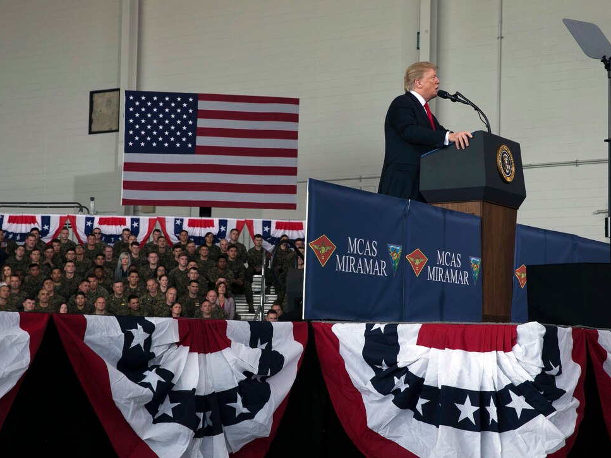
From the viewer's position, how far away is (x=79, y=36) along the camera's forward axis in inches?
573

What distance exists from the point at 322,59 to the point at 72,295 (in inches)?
226

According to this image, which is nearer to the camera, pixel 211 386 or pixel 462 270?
pixel 211 386

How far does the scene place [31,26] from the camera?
49.3 feet

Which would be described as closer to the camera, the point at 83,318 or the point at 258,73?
the point at 83,318

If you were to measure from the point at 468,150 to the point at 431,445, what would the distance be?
153 cm

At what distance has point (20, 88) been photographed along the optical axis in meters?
15.0

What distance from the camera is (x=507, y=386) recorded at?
282 centimetres

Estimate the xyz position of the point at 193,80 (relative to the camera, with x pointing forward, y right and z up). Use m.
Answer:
(13.68, -2.04, 2.70)

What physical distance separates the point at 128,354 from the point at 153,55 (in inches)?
480

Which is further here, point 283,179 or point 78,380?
point 283,179

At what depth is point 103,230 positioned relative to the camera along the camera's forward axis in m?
11.9

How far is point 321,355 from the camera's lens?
3.26 metres

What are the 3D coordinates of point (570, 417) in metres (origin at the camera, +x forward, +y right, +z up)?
(3.05, 1.08, -0.77)

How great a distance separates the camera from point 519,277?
208 inches

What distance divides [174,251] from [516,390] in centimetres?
870

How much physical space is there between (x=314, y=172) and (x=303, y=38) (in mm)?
2329

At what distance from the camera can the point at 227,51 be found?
13445 mm

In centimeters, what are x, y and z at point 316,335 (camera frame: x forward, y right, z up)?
(326, 5, -46)

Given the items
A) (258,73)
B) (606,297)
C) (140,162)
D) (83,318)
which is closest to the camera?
(83,318)

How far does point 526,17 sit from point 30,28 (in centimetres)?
965

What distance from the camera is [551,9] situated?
430 inches

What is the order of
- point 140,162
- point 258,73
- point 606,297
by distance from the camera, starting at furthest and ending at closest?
point 258,73, point 140,162, point 606,297
